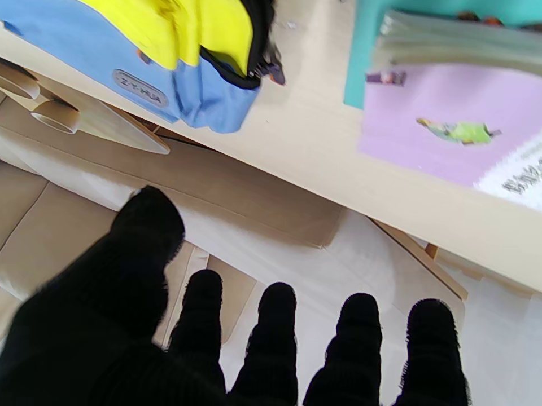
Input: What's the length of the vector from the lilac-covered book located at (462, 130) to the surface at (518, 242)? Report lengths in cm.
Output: 24.8 cm
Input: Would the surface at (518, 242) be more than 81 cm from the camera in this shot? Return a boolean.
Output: false
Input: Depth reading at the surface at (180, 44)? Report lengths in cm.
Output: 24.8 cm
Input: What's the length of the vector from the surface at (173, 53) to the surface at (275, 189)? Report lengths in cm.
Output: 35.1 cm
